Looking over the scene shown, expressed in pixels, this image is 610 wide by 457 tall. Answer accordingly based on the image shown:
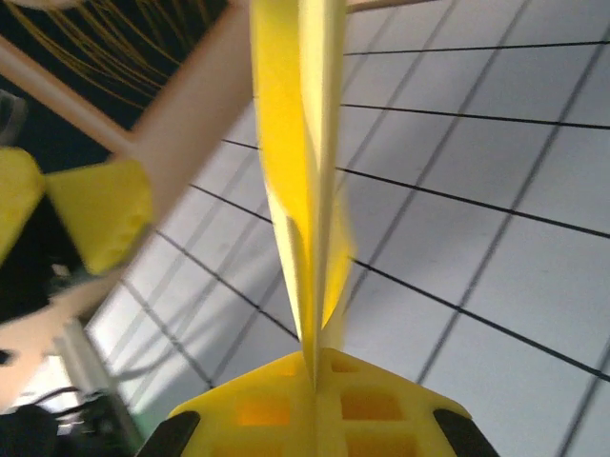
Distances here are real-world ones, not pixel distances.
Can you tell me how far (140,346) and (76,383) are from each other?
0.140 m

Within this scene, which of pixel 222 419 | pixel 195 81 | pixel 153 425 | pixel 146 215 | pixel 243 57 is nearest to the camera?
pixel 222 419

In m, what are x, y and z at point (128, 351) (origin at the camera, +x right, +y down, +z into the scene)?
(-0.254, 0.172, 0.538)

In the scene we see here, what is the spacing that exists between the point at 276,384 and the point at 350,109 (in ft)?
1.642

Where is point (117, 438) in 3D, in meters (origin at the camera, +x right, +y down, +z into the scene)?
(-0.228, 0.251, 0.454)

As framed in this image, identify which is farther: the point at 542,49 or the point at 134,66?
the point at 134,66

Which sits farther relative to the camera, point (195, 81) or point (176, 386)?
point (195, 81)

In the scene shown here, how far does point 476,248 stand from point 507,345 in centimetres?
8.7

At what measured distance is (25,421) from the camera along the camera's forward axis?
14.55 inches

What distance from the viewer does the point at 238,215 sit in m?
0.549

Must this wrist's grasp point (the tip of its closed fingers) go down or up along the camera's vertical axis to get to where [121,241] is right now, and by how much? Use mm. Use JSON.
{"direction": "up", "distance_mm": 30}

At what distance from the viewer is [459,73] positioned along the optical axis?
0.445 metres

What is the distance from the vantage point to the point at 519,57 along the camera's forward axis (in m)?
0.408

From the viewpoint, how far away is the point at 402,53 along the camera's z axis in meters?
0.522

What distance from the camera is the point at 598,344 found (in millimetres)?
255

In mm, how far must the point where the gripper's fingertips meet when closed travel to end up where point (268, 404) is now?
24

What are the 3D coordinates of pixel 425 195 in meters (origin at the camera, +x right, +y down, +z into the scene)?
(0.125, -0.038, 0.390)

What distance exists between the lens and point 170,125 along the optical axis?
0.681 metres

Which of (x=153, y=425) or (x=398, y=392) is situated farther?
(x=153, y=425)

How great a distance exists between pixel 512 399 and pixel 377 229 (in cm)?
19.6

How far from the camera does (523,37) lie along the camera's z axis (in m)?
0.418

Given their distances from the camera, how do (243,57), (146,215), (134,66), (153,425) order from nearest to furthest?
(146,215), (153,425), (134,66), (243,57)

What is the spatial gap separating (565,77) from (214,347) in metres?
0.473

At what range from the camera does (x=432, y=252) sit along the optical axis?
355 mm

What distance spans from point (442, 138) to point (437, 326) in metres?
0.210

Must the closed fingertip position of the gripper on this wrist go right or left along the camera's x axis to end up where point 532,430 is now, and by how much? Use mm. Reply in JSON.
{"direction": "right", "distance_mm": 152}

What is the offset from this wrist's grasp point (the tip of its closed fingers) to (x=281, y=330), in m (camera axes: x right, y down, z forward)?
(-0.027, 0.072, 0.314)
